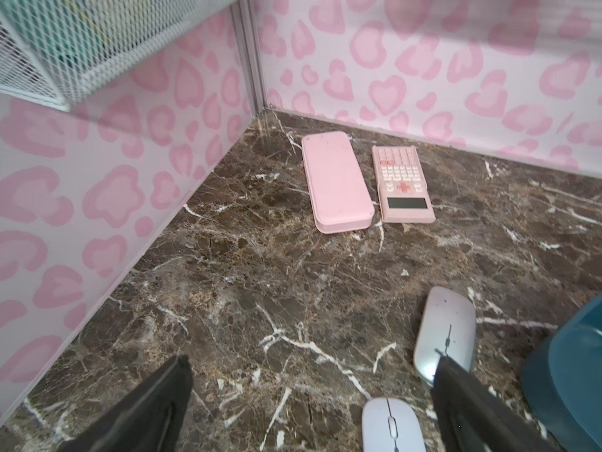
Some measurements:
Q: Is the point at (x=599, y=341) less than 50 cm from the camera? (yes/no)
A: Yes.
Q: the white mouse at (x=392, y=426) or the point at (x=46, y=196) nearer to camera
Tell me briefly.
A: Going with the white mouse at (x=392, y=426).
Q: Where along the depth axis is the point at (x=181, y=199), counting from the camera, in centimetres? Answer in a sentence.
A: Its depth is about 50.1 cm.
